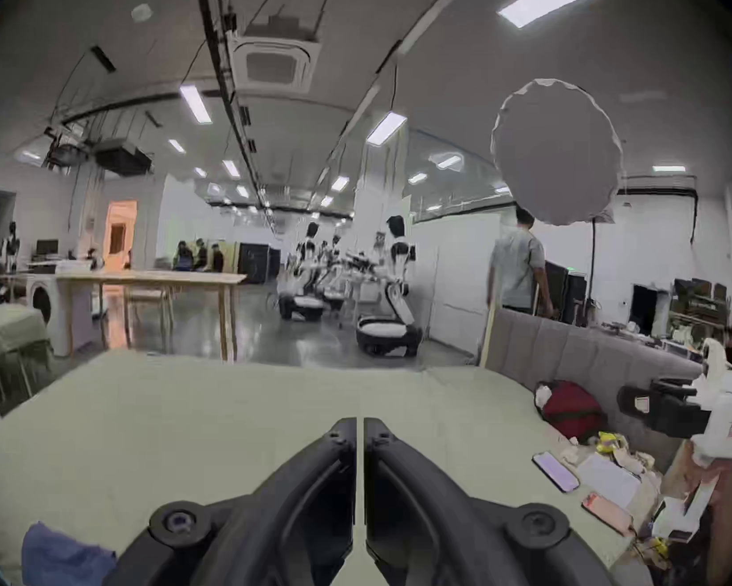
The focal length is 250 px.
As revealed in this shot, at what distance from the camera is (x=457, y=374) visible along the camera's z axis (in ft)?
3.856

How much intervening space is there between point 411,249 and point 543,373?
1.969 metres

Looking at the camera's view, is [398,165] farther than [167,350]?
Yes

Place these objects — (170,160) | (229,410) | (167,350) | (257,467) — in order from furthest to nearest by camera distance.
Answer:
1. (170,160)
2. (167,350)
3. (229,410)
4. (257,467)

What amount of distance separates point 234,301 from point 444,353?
98.47 inches

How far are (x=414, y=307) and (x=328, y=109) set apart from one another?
5.569 meters

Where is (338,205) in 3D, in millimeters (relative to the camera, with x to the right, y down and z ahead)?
(-967, -3102, 8597)

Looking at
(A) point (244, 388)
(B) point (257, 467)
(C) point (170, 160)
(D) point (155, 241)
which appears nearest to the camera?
(B) point (257, 467)

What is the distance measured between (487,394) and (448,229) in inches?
111.70

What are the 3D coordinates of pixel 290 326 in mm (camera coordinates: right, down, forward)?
(-1106, 479, 3576)

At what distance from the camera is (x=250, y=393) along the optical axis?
0.766 m

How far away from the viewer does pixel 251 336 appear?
2.868 metres

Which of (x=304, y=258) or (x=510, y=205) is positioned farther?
(x=510, y=205)

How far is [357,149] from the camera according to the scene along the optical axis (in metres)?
6.832

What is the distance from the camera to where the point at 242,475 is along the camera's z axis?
0.399 metres

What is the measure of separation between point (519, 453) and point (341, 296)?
4680 millimetres

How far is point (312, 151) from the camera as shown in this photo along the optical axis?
25.316 feet

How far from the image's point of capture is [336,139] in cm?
690.9

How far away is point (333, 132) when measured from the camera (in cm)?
659.3

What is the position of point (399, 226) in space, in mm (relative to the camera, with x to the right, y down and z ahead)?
(380, -745, 2756)

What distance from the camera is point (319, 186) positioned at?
8386 mm

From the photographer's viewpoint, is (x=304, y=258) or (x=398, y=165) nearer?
(x=304, y=258)

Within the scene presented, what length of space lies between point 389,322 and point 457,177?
7.589 metres
